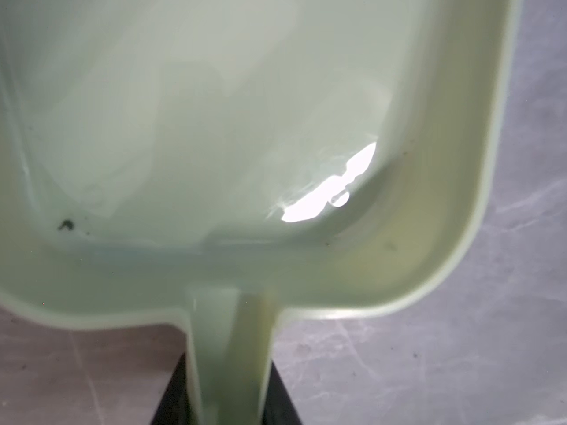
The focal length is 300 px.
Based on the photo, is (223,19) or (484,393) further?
(484,393)

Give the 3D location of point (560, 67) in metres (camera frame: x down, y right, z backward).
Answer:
(-0.042, 0.082, -0.106)

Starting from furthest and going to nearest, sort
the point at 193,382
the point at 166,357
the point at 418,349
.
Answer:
1. the point at 418,349
2. the point at 166,357
3. the point at 193,382

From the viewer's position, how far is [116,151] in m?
0.073

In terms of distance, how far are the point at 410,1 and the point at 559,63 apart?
5.4 cm

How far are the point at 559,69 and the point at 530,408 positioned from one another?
4.95 inches

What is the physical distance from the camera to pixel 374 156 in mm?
94

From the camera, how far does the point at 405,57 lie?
0.089 m

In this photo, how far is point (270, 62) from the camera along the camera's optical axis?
7.8 cm

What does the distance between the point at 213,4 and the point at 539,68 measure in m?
0.099

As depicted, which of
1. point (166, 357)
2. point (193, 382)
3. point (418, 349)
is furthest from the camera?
point (418, 349)

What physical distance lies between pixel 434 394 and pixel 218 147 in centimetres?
12.4

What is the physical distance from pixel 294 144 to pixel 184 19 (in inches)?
1.65

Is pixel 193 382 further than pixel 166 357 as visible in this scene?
No

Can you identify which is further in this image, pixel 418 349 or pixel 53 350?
pixel 418 349

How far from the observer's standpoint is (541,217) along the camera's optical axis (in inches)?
4.78

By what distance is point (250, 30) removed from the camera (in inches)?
2.94

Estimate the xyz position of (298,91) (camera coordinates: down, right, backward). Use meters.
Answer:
(-0.031, 0.003, -0.082)

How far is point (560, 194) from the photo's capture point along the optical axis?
121mm

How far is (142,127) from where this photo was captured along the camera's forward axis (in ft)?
0.241

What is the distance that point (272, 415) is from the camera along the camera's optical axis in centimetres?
7.4

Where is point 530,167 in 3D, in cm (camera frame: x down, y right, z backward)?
(-1.4, 7.8, -11.4)

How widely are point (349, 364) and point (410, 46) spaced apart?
0.099m
